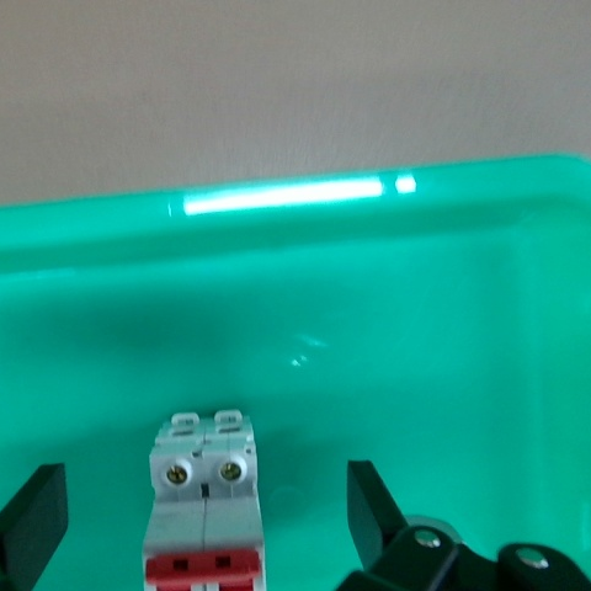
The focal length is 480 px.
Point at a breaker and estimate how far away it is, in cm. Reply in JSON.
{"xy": [203, 544], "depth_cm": 13.2}
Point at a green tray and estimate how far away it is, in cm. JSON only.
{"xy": [420, 320], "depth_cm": 19.7}
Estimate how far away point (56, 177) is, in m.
0.19
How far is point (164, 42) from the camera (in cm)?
18.6
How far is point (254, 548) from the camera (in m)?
0.13
